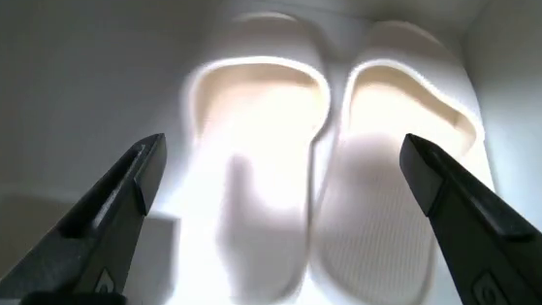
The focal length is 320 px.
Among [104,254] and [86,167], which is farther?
[86,167]

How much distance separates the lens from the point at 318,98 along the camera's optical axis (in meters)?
0.244

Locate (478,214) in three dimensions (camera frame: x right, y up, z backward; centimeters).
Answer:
(5.7, -1.7, -8.6)

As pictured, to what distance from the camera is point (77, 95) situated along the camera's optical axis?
235mm

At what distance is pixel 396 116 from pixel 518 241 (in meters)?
0.171

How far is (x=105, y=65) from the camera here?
0.820ft

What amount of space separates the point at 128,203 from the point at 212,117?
143 millimetres

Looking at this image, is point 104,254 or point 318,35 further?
point 318,35

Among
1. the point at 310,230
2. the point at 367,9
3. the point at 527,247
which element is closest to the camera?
the point at 527,247

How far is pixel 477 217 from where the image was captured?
3.38 inches

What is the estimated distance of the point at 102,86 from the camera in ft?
0.792

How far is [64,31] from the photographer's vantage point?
0.842ft

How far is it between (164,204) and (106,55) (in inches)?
5.51

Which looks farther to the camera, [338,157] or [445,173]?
[338,157]

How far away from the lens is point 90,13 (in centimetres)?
26.7

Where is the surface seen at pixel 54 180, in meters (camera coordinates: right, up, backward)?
(-0.147, -0.019, -0.207)

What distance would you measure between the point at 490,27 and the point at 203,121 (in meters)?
0.217

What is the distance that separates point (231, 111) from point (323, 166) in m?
0.080

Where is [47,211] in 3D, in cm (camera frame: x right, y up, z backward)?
(-14.6, -3.8, -19.8)

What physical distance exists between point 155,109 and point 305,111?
0.115m

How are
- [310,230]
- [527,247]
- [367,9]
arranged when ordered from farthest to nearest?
[367,9] → [310,230] → [527,247]

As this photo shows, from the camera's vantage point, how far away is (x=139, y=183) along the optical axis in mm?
102

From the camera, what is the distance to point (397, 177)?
214 mm
